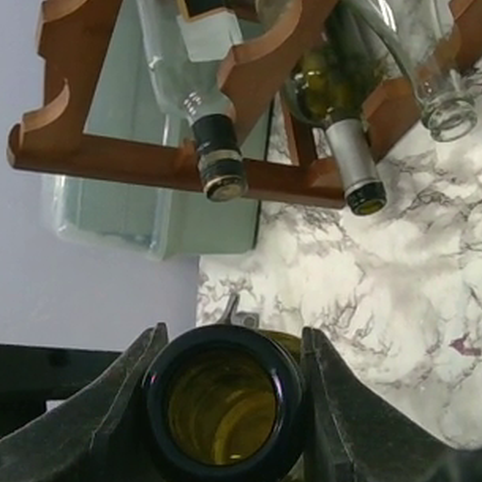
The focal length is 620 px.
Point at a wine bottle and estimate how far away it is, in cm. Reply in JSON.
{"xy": [225, 397], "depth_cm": 11.5}
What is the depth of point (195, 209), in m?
0.64
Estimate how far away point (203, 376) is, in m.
0.12
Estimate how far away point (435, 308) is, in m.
0.42
